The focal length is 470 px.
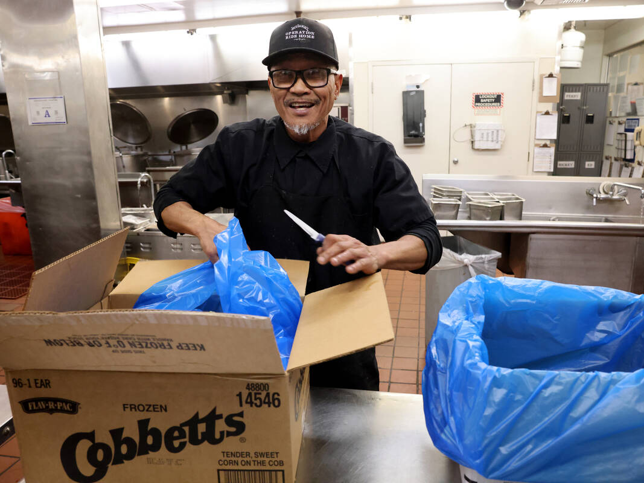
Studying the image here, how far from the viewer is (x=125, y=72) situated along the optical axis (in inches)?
212

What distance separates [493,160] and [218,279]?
15.5 feet

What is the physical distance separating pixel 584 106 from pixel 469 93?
124 inches

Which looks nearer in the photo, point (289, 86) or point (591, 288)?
point (591, 288)

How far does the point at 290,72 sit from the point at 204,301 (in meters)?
0.73

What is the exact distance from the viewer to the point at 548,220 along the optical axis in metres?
3.15

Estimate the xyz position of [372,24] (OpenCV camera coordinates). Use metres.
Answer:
(0.53, -2.28, 4.98)

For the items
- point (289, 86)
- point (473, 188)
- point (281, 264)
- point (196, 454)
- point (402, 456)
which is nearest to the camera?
point (196, 454)

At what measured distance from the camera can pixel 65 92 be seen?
105 inches

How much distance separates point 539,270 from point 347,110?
2966 mm

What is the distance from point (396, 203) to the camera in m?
1.40

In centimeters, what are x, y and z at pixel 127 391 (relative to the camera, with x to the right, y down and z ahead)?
(-30, 23, 74)

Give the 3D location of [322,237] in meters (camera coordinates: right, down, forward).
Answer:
(0.00, -0.01, 1.07)

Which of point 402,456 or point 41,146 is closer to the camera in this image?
point 402,456

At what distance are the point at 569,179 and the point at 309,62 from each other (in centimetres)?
259

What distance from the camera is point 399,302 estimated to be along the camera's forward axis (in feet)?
12.9

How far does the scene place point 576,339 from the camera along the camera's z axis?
100 cm

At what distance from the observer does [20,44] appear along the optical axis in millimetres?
2624

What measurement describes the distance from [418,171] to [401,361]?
9.22 ft

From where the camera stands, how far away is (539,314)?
3.28ft

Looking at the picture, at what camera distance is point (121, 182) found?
4862mm

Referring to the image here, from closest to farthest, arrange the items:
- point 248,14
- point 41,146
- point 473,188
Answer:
point 41,146, point 473,188, point 248,14
